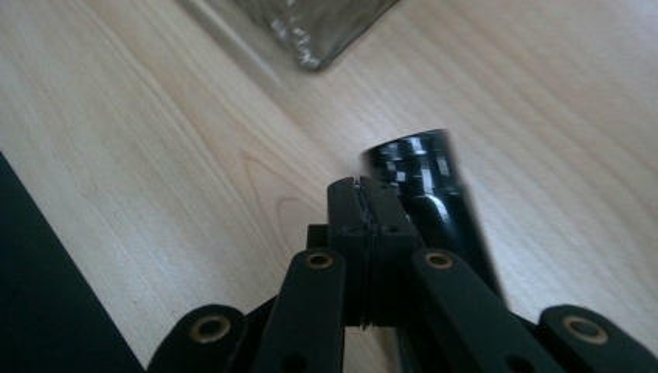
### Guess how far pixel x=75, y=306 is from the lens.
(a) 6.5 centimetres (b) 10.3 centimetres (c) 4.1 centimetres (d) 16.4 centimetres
(d)

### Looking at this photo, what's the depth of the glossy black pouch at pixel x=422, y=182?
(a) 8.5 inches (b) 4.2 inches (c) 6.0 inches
(b)

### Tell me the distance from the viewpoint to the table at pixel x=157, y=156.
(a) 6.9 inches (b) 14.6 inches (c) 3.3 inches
(a)

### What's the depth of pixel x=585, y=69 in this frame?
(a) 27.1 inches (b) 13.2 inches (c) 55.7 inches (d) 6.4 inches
(d)

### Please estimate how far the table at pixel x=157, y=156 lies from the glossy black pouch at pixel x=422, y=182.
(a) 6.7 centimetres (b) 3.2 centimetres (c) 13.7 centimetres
(c)

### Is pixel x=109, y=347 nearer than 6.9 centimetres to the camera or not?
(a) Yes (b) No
(b)

